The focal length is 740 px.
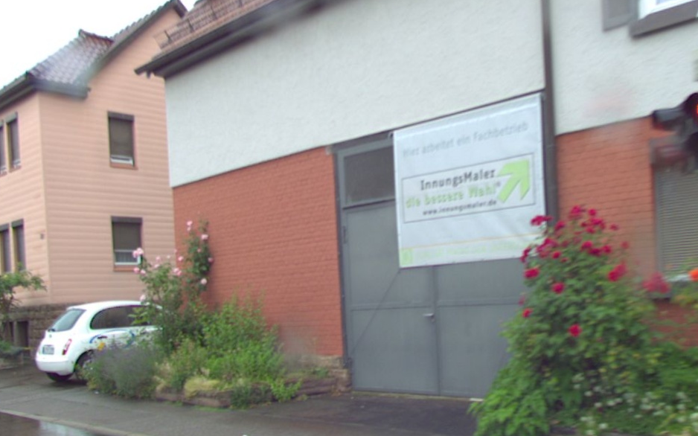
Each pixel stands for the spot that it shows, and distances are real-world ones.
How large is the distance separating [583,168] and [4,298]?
15.4 meters

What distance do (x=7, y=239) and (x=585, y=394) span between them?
1809 cm

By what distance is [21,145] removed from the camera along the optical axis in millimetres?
20129

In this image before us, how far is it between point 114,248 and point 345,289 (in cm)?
1125

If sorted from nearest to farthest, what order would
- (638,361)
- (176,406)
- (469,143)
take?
(638,361), (469,143), (176,406)

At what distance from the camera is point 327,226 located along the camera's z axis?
11817mm

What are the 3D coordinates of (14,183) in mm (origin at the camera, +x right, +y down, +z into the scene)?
(-8998, -864, 20504)

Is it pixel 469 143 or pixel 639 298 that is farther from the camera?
pixel 469 143

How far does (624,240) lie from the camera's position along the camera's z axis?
313 inches

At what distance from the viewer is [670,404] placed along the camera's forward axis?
21.3 feet

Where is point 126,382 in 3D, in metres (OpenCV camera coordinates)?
(-3.52, 2.53, 11.63)

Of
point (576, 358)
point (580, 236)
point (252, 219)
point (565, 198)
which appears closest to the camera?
point (576, 358)

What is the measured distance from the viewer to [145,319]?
1316 centimetres

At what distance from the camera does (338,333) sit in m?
11.5

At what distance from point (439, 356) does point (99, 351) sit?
20.3 ft

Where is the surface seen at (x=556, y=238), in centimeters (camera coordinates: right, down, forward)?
(208, 20, 739)

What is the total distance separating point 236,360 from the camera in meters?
11.6

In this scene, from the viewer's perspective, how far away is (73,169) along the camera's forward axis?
19.9m

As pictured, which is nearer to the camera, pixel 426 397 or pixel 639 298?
pixel 639 298

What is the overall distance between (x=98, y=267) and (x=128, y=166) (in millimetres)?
2967

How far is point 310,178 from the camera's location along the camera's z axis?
12.1 metres

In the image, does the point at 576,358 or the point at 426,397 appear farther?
the point at 426,397

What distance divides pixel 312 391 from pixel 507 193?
13.8ft
